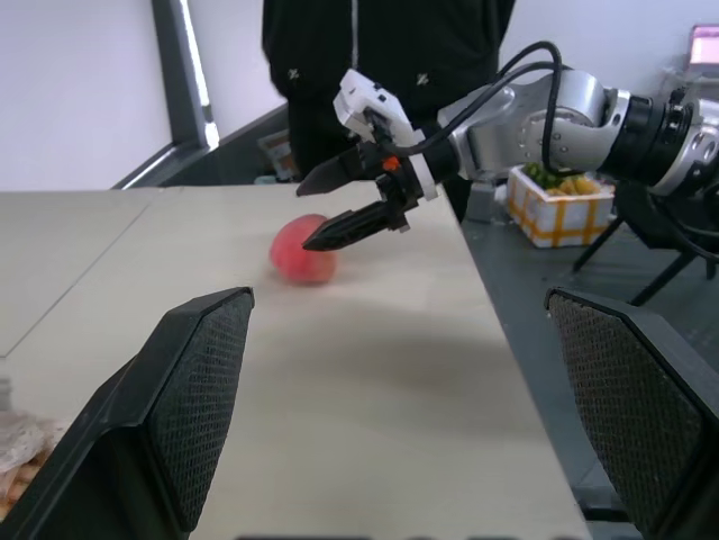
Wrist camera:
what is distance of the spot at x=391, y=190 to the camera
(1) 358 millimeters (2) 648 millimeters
1
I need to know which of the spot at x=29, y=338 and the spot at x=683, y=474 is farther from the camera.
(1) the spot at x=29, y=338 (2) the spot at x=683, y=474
1
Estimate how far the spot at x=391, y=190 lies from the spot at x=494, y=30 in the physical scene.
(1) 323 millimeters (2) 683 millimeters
2
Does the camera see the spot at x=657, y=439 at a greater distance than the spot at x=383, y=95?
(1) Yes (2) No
2
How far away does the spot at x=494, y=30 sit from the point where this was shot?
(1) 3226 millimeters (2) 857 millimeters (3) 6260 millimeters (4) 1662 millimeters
2
